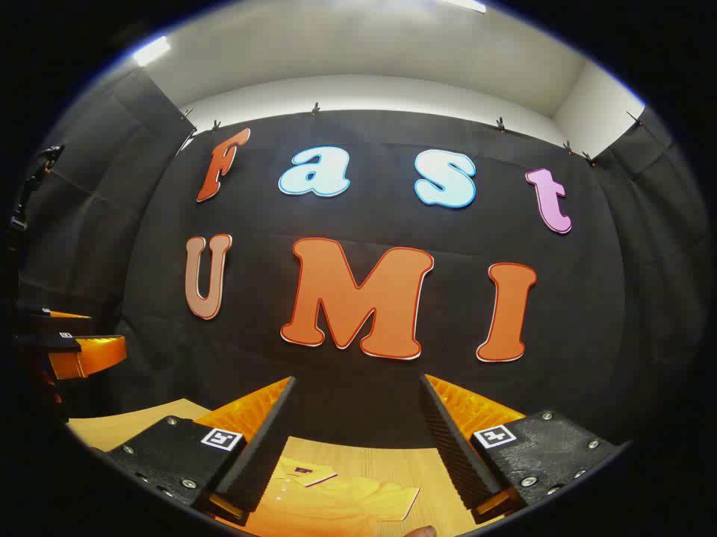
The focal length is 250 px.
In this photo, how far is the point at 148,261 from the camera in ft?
1.878

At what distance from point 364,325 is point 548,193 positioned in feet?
2.697

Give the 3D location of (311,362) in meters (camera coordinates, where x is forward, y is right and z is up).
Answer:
(0.544, -0.114, -0.261)

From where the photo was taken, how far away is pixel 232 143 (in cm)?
73.3

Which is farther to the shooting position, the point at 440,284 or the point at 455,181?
the point at 455,181

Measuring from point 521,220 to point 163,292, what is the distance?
3.798 feet

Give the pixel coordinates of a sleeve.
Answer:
(394, 503)

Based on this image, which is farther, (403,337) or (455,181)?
(455,181)

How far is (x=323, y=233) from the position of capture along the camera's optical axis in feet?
2.015

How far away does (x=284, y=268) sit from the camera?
0.597m

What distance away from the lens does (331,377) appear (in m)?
0.534

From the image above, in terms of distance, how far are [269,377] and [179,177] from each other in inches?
33.67

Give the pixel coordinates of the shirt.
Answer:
(330, 500)

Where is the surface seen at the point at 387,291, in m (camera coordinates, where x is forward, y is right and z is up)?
(0.562, 0.068, -0.063)

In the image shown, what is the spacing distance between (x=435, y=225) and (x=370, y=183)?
0.761 feet

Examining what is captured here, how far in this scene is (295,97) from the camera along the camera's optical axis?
0.868 meters

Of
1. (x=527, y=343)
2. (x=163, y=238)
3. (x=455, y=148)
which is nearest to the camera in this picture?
(x=527, y=343)

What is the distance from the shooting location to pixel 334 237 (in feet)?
1.999

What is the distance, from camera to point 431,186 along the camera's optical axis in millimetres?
652
